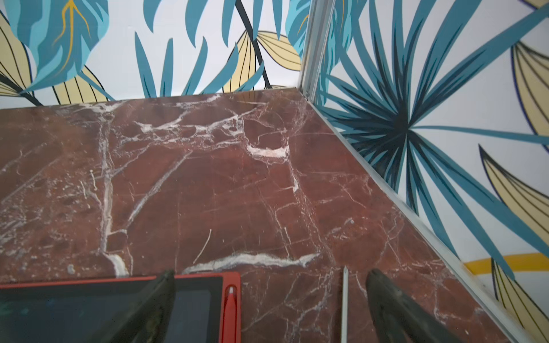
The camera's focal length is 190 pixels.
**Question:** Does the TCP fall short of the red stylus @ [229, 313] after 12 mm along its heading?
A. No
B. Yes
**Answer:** B

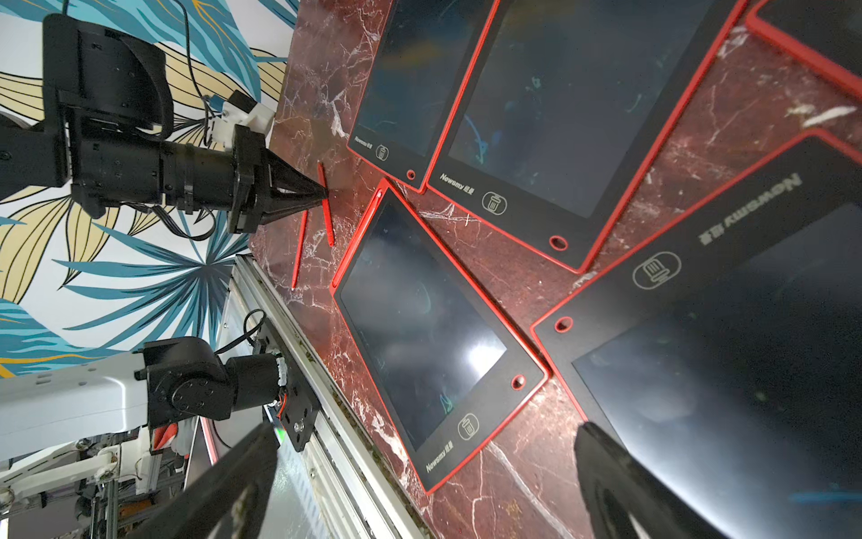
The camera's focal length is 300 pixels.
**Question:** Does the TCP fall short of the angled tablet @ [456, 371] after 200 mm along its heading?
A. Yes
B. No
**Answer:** B

